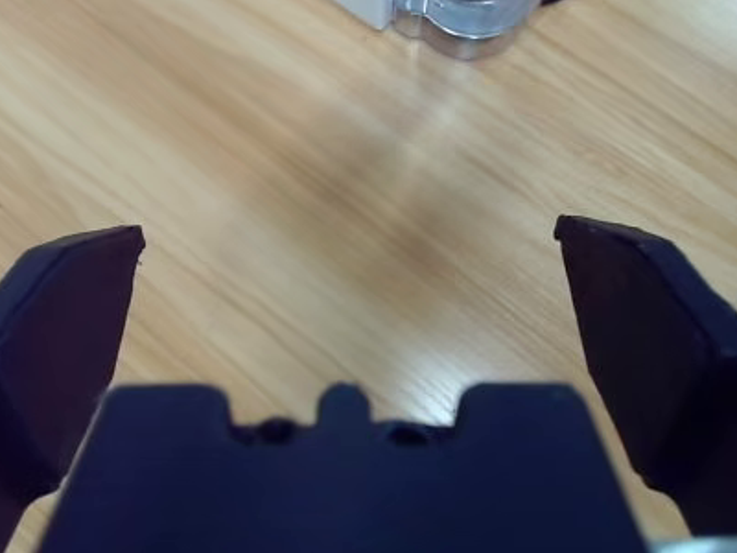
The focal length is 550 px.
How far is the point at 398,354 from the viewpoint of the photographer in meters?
0.305

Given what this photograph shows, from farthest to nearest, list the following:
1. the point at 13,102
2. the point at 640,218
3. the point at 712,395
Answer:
the point at 13,102, the point at 640,218, the point at 712,395

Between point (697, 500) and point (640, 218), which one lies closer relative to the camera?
point (697, 500)

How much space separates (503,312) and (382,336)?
0.223 feet

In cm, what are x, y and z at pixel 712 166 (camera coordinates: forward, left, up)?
(30.5, -18.9, 6.1)

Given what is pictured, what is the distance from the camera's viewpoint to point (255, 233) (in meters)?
0.314

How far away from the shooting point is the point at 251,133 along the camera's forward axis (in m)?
0.319

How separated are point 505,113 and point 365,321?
0.143 metres

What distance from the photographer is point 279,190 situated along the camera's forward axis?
31.5 centimetres

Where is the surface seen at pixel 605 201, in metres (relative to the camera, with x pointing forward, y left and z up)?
(0.306, -0.131, 0.042)

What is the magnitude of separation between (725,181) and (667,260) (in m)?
0.260

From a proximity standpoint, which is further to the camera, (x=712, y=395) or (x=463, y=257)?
(x=463, y=257)

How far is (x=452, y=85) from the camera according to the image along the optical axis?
315mm

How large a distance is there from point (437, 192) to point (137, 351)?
194 millimetres

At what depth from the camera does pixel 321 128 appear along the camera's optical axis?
1.040ft

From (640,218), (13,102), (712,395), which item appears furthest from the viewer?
(13,102)

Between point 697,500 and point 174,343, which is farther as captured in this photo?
point 174,343

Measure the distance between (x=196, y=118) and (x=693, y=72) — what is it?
28.7cm

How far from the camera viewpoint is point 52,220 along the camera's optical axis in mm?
320

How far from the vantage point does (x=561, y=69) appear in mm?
313

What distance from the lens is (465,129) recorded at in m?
0.313

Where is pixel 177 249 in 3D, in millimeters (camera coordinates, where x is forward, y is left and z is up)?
(315, 111, 16)

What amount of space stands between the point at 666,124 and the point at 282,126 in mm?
217
